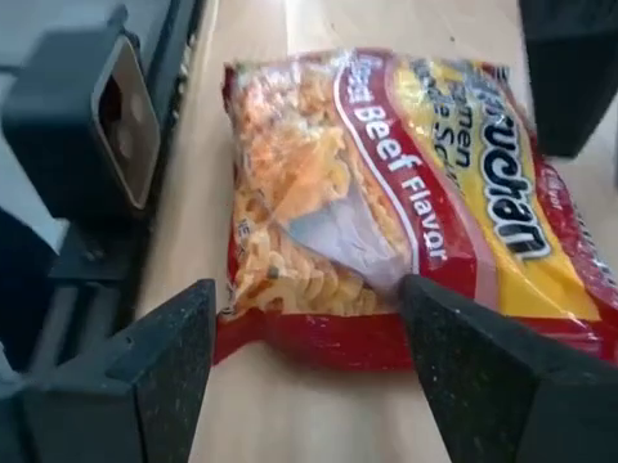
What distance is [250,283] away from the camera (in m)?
0.11

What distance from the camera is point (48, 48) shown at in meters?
0.11

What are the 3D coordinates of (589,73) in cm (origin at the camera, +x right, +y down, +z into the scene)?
(7.8, -4.4, 12.6)

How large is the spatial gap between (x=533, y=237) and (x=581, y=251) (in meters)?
0.01

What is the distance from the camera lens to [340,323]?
0.11 metres

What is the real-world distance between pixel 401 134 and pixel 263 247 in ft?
0.17

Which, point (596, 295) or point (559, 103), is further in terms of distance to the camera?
point (559, 103)

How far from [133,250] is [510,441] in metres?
0.11

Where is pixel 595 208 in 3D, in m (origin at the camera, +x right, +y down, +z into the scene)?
(0.111, -0.009, 0.175)

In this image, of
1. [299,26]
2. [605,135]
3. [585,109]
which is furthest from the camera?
[299,26]

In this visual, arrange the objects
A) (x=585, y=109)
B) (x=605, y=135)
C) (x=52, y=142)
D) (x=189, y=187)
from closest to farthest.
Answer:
(x=52, y=142), (x=585, y=109), (x=189, y=187), (x=605, y=135)

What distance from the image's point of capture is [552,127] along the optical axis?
0.14 metres

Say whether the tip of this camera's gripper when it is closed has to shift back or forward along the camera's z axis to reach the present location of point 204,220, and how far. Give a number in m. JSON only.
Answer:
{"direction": "forward", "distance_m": 0.045}

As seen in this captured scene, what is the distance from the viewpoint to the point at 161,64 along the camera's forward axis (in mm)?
208

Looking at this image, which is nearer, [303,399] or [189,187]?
[303,399]

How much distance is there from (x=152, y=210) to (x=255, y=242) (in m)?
0.06

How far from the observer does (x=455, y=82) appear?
0.14 metres

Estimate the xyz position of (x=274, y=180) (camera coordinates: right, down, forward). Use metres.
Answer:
(-0.010, -0.015, 0.122)

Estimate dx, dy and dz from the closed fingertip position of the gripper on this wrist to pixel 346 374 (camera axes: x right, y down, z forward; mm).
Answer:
(11, 24, 16)

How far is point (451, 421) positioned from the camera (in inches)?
3.42

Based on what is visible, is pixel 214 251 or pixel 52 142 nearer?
pixel 52 142

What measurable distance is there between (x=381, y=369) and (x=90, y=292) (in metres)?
0.09

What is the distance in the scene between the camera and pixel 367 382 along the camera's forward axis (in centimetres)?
12.5

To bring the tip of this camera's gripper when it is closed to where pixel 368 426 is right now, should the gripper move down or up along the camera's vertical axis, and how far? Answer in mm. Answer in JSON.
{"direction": "down", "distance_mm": 35}

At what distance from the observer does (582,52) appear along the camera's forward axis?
0.13 m

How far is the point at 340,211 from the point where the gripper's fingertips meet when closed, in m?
0.03

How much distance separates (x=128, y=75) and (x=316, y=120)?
60mm
